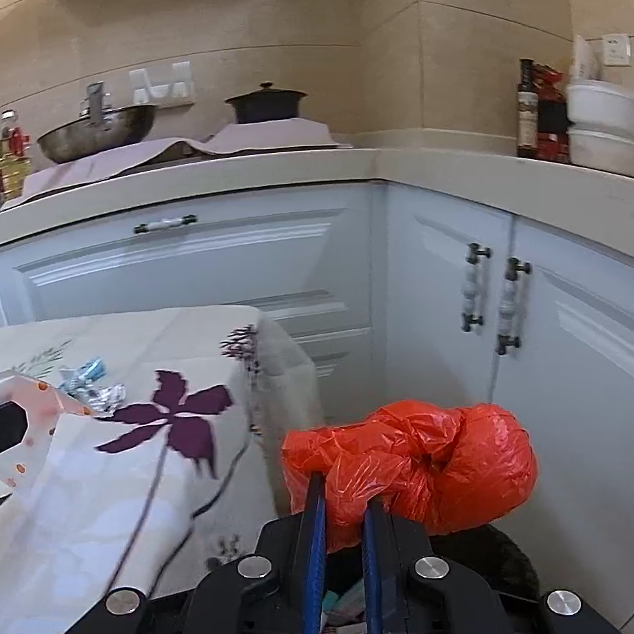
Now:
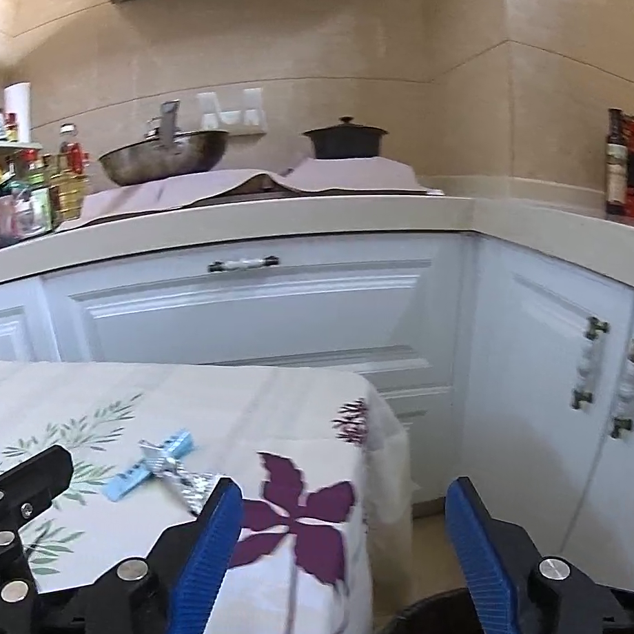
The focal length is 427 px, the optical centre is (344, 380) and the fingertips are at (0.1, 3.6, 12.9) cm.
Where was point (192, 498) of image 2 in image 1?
[96, 405]
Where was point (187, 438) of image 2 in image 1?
[100, 364]
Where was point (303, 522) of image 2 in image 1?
[179, 415]
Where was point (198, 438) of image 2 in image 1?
[110, 364]
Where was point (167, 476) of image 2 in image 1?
[79, 392]
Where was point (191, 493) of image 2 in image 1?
[95, 401]
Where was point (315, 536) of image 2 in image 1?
[187, 425]
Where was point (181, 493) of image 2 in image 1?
[88, 401]
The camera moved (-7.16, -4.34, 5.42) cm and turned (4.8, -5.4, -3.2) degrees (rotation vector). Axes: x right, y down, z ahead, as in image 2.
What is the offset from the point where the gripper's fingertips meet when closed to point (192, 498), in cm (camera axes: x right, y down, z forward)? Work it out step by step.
Match in image 1: (96, 405)
Lens distortion: too large to triangulate
Depth by eye ≈ 26.9 cm
Right of the camera ≈ -10.3 cm
Down from the camera ≈ 8.0 cm
From the fingertips = (right, down, depth) − fingertips = (-10.3, 8.0, 26.9) − (0.1, 3.6, 12.9) = (-10.4, 4.4, 14.0) cm
Between the fingers? no
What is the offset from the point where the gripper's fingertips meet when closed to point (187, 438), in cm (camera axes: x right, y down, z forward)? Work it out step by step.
Match in image 1: (100, 364)
Lens distortion: too large to triangulate
Depth by eye ≈ 32.7 cm
Right of the camera ≈ -12.7 cm
Down from the camera ≈ 4.7 cm
From the fingertips = (right, down, depth) − fingertips = (-12.7, 4.7, 32.7) − (0.1, 3.6, 12.9) = (-12.8, 1.1, 19.8) cm
Between the fingers? no
